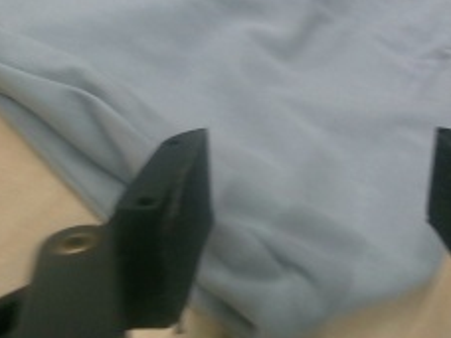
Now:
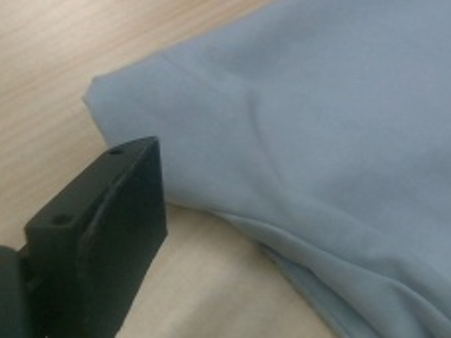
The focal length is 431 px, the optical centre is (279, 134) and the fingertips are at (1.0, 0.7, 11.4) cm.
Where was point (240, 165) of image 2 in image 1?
out of view
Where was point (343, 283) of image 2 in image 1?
[28, 94]
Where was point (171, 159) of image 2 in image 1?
out of view
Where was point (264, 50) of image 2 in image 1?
out of view
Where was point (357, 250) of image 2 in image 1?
[41, 64]
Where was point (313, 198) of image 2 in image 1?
[16, 33]
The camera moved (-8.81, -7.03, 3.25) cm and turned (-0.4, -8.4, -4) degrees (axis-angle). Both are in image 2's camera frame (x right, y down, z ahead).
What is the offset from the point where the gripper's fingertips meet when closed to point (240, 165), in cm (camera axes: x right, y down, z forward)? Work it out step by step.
Same point in image 1: out of view, so can't triangulate
Estimated depth ≈ 14.6 cm
Right of the camera = (x − centre x) × depth ÷ focal length = (240 − 279) × 14.6 ÷ 431 = -1.3 cm
Down from the camera = (y − centre y) × depth ÷ focal length = (165 − 134) × 14.6 ÷ 431 = 1.1 cm
Offset = (right, down, depth) − fingertips = (-1.3, 1.1, 14.6) − (1.0, 0.7, 11.4) = (-2.3, 0.4, 3.2) cm
Between the fingers? no
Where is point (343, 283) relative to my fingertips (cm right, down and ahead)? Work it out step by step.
Same point in image 1: (28, 94)
Lens distortion: small
With the camera's turn undone = (28, 94) rotated by (0.4, 8.4, 4) degrees = (109, 80)
Shift in x = 109 − 343 = -234 px
Pixels from centre = 109 − 279 = -170 px
Depth = (focal length × move right − pixels from centre × move ahead) ÷ shift = (431 × (-8.81) − (-170) × 3.25) ÷ (-234) = (-3797.11 − (-552.5)) ÷ (-234) = -3244.61 ÷ (-234) = 13.9 cm
Right of the camera = (x − centre x) × depth ÷ focal length = (343 − 279) × 13.9 ÷ 431 = 2.1 cm
Down from the camera = (y − centre y) × depth ÷ focal length = (283 − 134) × 13.9 ÷ 431 = 4.8 cm
Offset = (right, down, depth) − fingertips = (2.1, 4.8, 13.9) − (1.0, 0.7, 11.4) = (1.1, 4.1, 2.5) cm
Between the fingers? no
